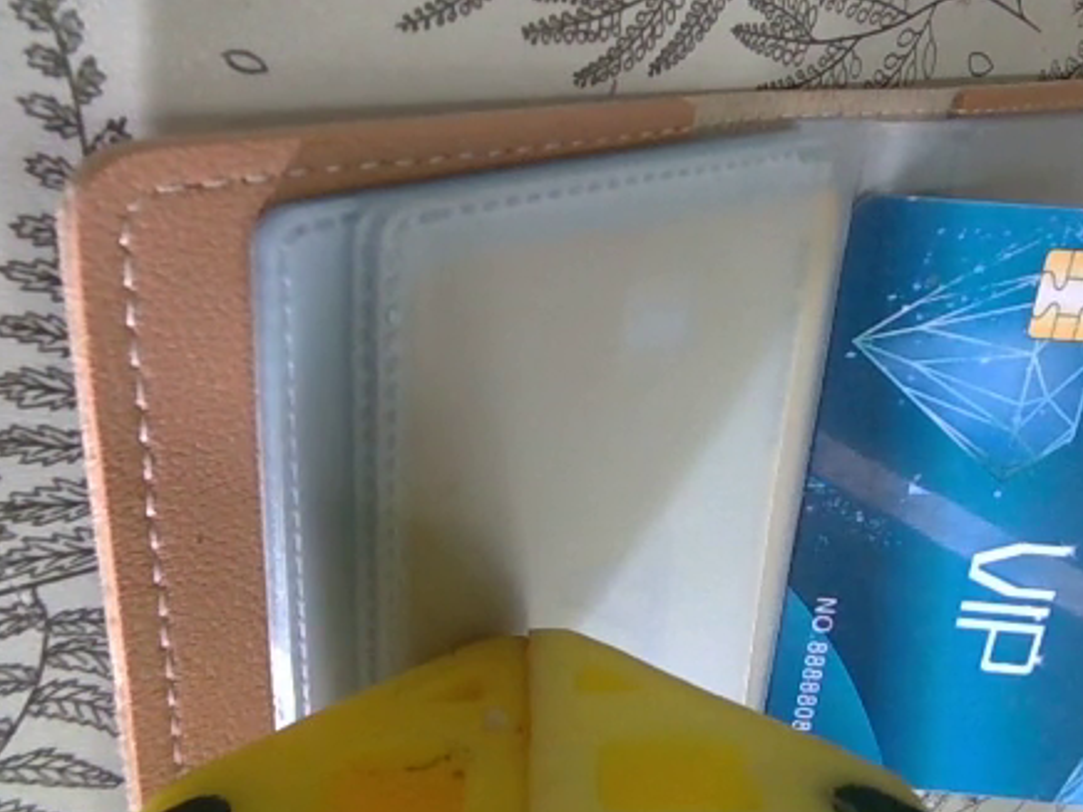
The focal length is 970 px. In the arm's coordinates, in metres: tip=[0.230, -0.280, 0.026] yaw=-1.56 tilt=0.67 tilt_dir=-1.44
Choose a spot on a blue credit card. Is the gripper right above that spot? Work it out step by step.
Blue credit card: pixel (1037, 366)
Where the gripper would land: (458, 620)
Gap right in the image ≈ 0.066 m
Gap up in the image ≈ 0.019 m
Image right, in the arm's axes = (cos(yaw), sin(yaw)) = (cos(-1.56), sin(-1.56)) = (0.011, -1.000)
Image up, in the arm's axes = (-sin(yaw), cos(yaw)) = (1.000, 0.011)
Move = gap right × image right + gap up × image up = 0.066 × (0.011, -1.000) + 0.019 × (1.000, 0.011) = (0.020, -0.066) m
New position = tip + move = (0.230, -0.280) + (0.020, -0.066) = (0.250, -0.346) m
Length of the move = √(0.020² + (-0.066)²) = 0.069 m
Lined up (within 0.02 m)? 0.069 ≥ 0.02, so no
